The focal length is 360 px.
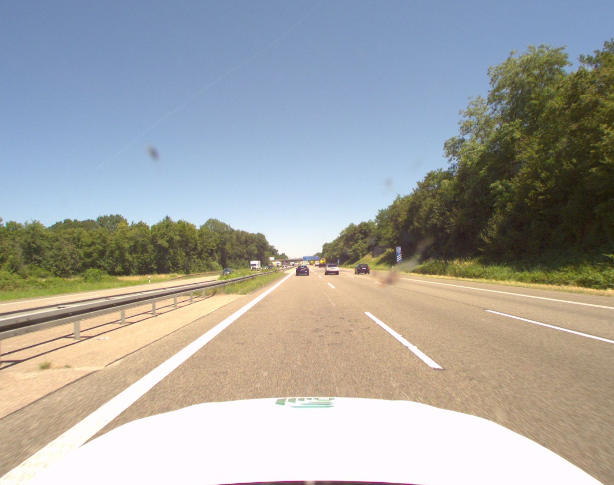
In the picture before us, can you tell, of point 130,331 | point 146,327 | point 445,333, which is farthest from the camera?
point 146,327

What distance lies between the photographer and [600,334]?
288 inches

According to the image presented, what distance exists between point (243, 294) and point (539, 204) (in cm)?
2346

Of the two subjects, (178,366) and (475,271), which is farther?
(475,271)

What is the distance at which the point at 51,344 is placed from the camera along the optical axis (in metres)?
7.15

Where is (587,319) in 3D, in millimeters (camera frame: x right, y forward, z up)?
(6978, 9115, -1906)

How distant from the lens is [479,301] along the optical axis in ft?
43.9

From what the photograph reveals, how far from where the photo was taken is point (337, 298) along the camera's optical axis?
1565 cm

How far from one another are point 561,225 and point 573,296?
48.4 feet

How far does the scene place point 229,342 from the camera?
714 cm

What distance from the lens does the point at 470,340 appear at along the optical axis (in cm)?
693

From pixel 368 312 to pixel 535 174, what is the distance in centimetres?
2467

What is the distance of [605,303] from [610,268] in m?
8.53

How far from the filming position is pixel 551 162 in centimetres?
2873

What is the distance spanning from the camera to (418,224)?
195 feet

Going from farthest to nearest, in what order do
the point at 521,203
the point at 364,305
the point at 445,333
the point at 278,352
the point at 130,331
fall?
the point at 521,203
the point at 364,305
the point at 130,331
the point at 445,333
the point at 278,352

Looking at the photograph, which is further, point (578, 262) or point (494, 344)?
point (578, 262)

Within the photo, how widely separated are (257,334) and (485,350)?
4.40 metres

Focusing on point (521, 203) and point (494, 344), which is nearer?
point (494, 344)

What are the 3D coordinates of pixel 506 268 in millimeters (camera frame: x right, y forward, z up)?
(15527, 28575, -2022)

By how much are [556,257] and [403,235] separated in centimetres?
4336

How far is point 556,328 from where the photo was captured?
7940mm

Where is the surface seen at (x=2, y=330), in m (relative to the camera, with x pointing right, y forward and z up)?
(-4.66, 5.41, -1.33)
